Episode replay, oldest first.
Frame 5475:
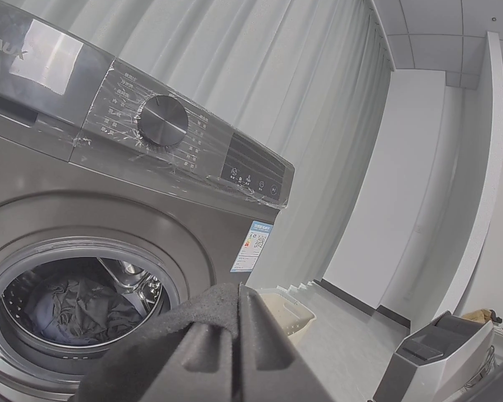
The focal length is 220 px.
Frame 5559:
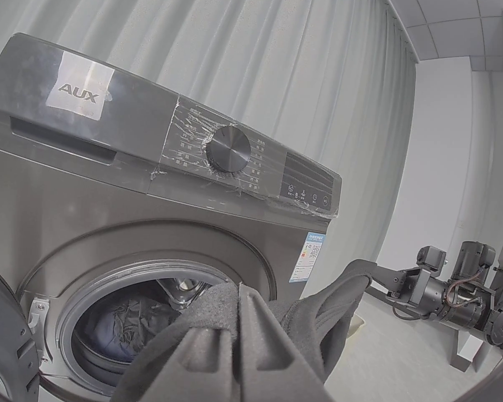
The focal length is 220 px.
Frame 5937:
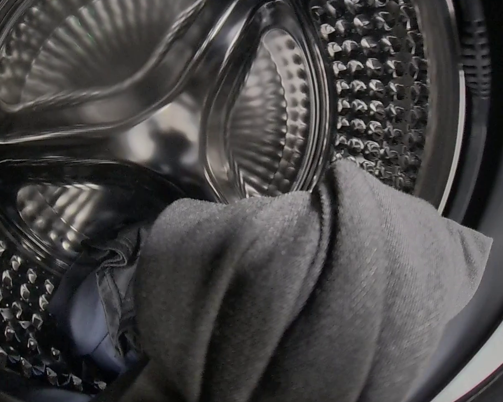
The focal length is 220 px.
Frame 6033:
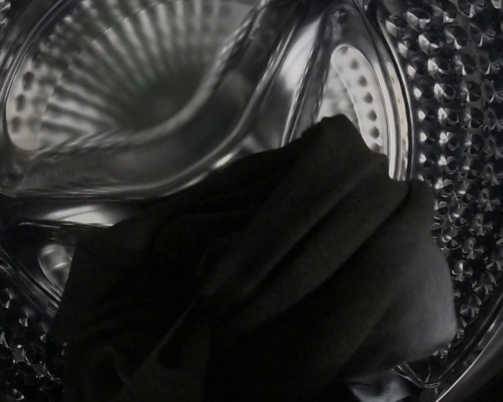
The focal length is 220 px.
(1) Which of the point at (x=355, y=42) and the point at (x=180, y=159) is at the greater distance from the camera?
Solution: the point at (x=355, y=42)
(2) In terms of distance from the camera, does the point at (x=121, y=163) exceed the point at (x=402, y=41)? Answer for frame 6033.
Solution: no
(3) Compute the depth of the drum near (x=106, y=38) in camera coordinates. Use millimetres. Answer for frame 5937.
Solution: 157 mm
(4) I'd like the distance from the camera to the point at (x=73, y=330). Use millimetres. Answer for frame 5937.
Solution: 160 mm
